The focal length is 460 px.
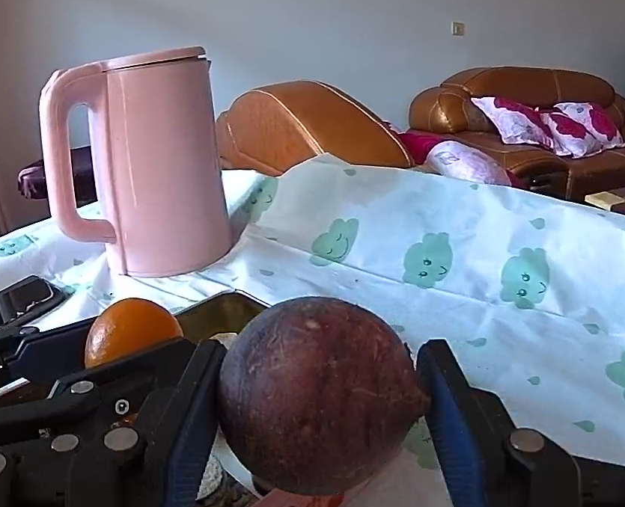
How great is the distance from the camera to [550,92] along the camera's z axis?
2.700 m

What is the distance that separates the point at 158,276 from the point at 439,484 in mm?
325

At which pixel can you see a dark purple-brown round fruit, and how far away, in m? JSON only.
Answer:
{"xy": [315, 398], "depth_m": 0.092}

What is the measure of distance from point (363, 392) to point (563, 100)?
3.322 m

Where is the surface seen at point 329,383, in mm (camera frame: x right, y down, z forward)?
(3, 27, 93)

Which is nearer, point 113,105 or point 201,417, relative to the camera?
point 201,417

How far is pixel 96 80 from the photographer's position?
0.355 meters

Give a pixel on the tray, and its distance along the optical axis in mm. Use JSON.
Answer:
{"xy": [233, 308], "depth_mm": 312}

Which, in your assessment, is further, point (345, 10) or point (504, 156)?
point (345, 10)

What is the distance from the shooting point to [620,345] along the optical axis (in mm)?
286

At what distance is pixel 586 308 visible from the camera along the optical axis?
0.328 m

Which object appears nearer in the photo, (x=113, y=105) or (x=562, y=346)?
(x=562, y=346)

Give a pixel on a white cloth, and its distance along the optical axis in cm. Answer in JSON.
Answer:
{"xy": [577, 315], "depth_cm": 32.4}

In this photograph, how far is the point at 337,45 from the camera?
95.47 inches

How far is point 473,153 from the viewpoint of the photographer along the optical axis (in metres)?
1.450

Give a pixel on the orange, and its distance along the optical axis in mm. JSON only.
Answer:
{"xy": [128, 327], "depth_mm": 149}

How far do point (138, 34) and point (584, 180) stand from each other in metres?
2.450

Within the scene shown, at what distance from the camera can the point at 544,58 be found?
2.928 m

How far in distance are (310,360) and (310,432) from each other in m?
0.015

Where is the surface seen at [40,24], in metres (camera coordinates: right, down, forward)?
(-1.368, -1.124, 1.791)

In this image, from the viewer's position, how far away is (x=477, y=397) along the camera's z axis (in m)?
0.091
